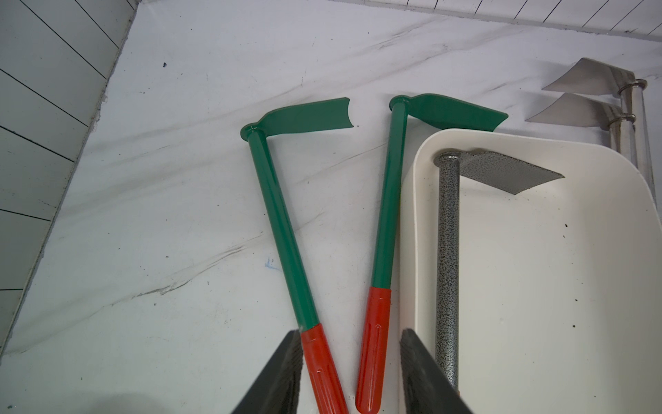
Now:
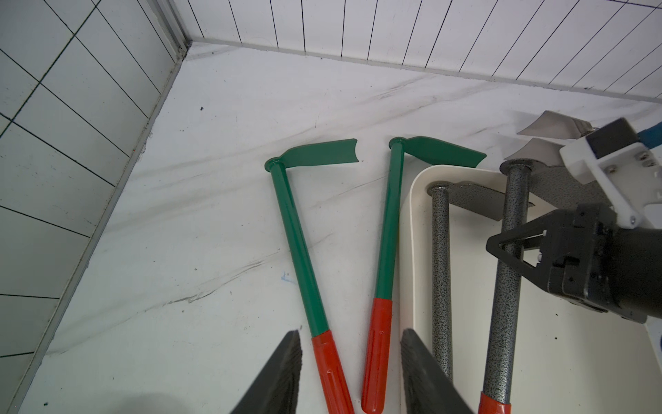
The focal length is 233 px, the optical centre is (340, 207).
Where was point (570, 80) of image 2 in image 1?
[609, 22]
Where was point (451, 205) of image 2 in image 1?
[462, 177]
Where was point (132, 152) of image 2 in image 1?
[91, 120]
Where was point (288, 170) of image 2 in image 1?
[269, 139]
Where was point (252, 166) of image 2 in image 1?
[228, 134]
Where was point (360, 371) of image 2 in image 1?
[354, 366]
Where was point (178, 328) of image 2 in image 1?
[150, 323]
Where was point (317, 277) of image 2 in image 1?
[306, 263]
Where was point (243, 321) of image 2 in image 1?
[223, 313]
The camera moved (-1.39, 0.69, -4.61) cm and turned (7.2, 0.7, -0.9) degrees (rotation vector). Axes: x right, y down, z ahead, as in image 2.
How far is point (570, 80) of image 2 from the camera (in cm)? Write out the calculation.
Same point in image 1: (609, 22)
Lens distortion: small, but non-square pixels can throw off triangulation
Depth ≈ 50.8 cm
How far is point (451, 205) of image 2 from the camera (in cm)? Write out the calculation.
Same point in image 1: (462, 177)
Lens distortion: small
With the camera's turn undone = (462, 177) rotated by (-7.2, -0.7, 0.9) degrees = (458, 208)
Parallax in x = 458 - 451 = 7 px, too small to triangulate
Depth ≈ 35.7 cm
